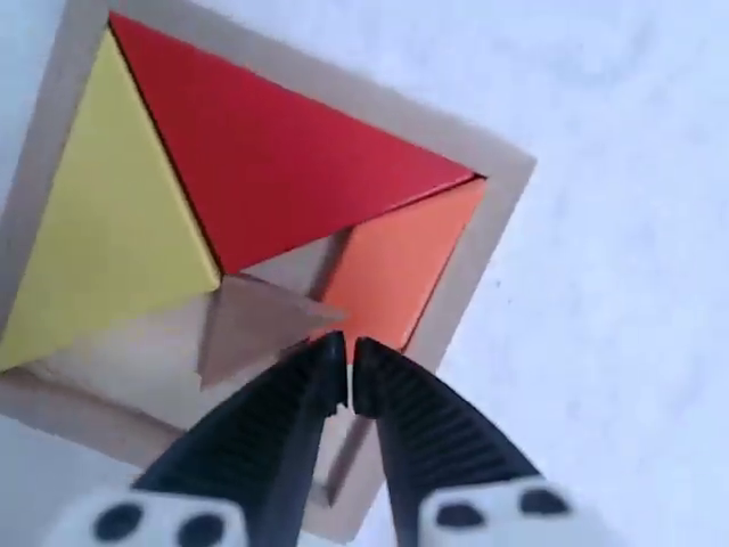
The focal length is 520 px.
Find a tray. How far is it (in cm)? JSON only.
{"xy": [504, 196], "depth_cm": 13.8}
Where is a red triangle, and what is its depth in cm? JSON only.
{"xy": [284, 171], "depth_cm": 13.7}
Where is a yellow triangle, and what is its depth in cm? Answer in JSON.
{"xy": [103, 218], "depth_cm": 14.0}
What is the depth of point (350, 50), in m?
0.14
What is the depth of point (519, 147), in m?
0.15
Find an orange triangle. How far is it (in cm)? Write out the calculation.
Location: (400, 267)
Endpoints: (352, 229), (441, 274)
Size in pixels = √((441 − 352)² + (274 − 229)²) = 100 px
Actual size ≈ 2.7 cm
Distance from the camera = focal length × actual size / size in pixels = 520 × 2.7 / 100 = 14.0 cm
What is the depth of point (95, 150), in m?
0.14
